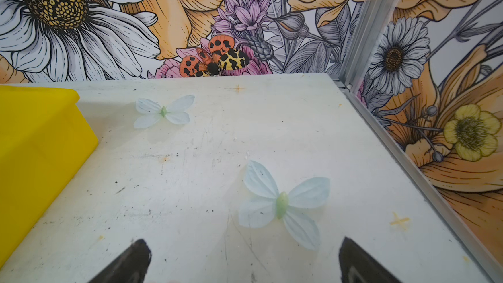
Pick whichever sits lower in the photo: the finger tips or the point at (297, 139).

The finger tips

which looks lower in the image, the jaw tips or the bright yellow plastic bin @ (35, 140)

The jaw tips

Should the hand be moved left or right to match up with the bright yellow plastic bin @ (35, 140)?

Left

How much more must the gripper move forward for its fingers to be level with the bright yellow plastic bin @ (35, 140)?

0.105 metres

